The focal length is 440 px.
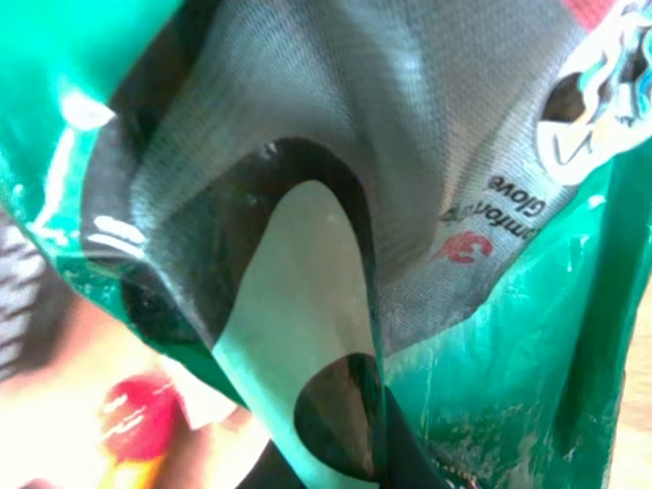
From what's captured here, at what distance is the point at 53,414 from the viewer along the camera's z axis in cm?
53.8

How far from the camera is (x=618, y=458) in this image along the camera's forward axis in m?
0.211

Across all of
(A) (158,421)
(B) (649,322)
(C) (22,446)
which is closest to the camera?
(B) (649,322)

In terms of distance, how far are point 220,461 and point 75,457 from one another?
0.235 m

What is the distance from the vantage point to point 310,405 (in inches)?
2.46

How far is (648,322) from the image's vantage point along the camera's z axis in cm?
21.3

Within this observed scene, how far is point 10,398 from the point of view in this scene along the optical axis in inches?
24.12

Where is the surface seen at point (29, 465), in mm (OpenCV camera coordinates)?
(-363, 270, 552)

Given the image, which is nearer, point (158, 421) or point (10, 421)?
point (158, 421)

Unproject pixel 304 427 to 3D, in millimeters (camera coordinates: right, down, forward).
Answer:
(-3, 26, 63)

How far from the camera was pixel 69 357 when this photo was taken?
1.763 feet

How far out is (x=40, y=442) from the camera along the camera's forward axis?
0.546 m

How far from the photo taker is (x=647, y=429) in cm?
20.6

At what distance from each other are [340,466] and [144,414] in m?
0.355

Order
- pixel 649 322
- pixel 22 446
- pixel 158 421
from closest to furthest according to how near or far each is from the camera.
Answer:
1. pixel 649 322
2. pixel 158 421
3. pixel 22 446

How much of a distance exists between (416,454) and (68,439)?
22.51 inches

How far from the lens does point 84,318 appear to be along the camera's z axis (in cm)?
53.2

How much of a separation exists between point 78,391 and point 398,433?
21.70 inches

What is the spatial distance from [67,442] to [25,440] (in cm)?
10.5

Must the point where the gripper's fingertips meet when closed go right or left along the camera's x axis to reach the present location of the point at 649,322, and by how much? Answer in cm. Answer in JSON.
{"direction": "right", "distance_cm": 15.9}

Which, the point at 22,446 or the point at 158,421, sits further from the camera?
the point at 22,446

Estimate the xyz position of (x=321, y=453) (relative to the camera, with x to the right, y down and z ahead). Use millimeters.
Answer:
(-1, 30, 63)

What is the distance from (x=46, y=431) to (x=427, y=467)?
0.624m

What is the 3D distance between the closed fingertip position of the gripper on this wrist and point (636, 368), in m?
0.194

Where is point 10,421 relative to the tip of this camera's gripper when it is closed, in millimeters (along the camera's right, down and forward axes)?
(-423, 201, 506)

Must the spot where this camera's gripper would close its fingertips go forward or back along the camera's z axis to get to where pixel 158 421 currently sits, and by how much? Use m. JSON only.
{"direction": "forward", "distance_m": 0.277}
